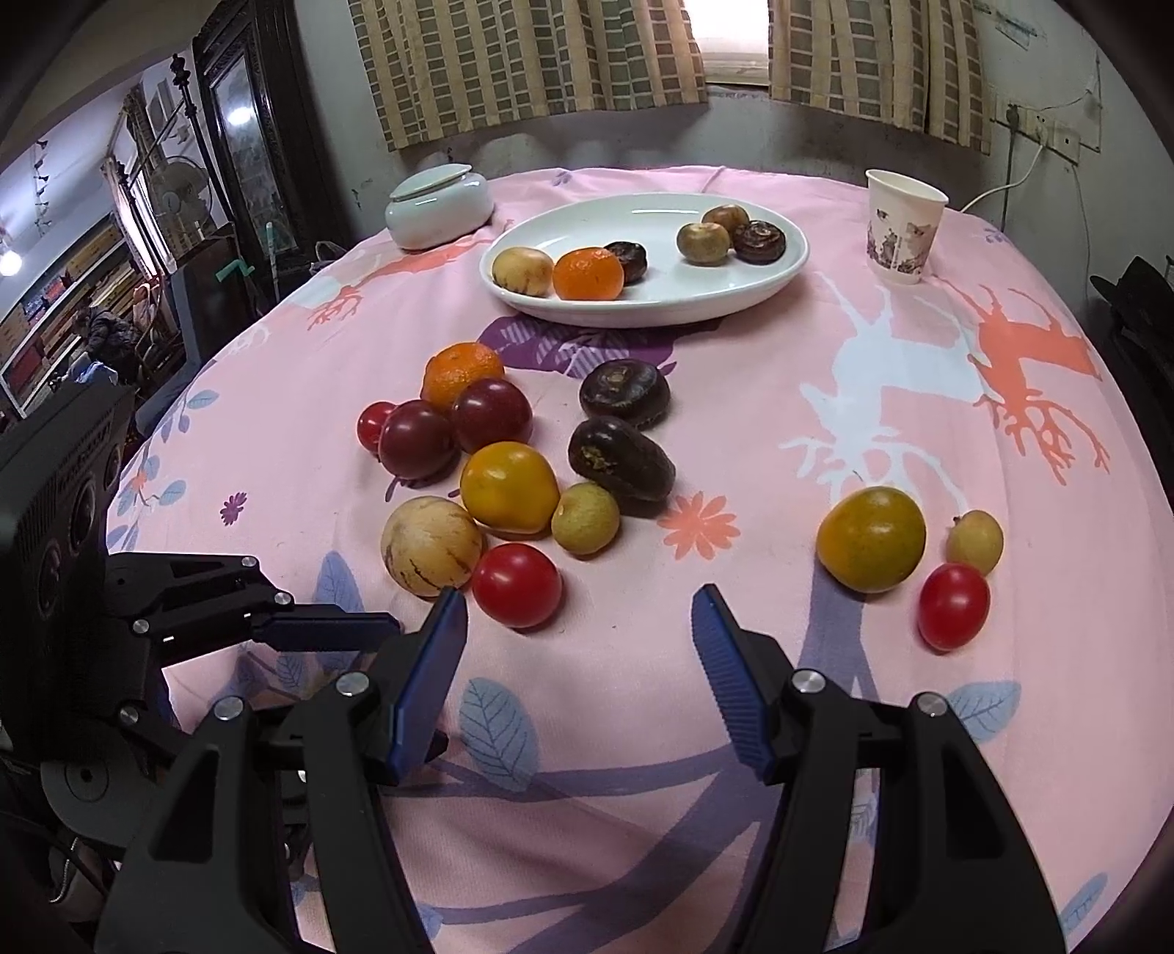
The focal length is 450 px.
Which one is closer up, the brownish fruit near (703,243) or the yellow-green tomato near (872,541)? The yellow-green tomato.
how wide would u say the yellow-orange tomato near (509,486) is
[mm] 41 millimetres.
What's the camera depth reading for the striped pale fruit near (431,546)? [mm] 161 millimetres.
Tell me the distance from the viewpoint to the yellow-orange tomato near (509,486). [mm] 172 millimetres.
